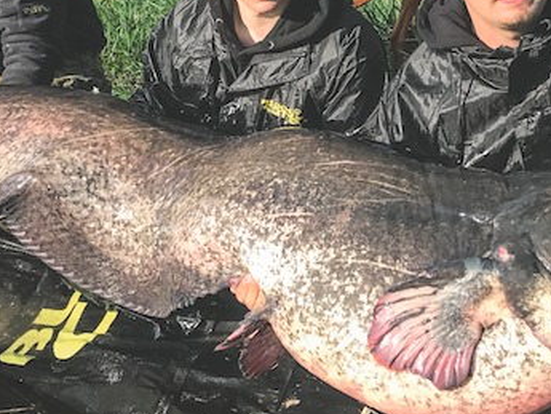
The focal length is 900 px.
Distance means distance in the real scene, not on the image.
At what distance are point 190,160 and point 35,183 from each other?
47cm

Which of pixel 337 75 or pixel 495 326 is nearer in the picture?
pixel 495 326

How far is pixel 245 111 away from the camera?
3.09 metres

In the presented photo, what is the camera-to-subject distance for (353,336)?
7.12 feet

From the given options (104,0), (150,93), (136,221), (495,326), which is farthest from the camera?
(104,0)

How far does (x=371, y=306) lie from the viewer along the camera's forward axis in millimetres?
2146

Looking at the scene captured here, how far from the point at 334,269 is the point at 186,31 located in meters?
1.34

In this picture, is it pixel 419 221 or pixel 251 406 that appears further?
pixel 251 406

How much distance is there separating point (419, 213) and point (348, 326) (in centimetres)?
32

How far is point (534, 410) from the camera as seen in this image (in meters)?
2.10

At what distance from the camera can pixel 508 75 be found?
2549 mm

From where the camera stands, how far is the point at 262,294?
2305 mm

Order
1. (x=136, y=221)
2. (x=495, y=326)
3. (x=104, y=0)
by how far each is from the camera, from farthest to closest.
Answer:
(x=104, y=0) > (x=136, y=221) > (x=495, y=326)

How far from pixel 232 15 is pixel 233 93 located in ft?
0.88

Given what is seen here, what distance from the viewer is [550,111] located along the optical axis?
2606 millimetres

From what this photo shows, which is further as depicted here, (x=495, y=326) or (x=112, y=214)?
(x=112, y=214)

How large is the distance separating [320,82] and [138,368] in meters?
1.06

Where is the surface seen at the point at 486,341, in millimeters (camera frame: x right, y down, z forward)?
(464, 291, 2035)

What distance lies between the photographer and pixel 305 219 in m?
2.25

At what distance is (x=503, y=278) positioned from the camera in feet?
6.57

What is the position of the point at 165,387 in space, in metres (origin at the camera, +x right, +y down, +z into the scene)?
(-0.33, 0.53, 2.74)

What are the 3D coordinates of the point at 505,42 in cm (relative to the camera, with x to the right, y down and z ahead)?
(66, -47, 255)

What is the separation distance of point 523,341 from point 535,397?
142 mm
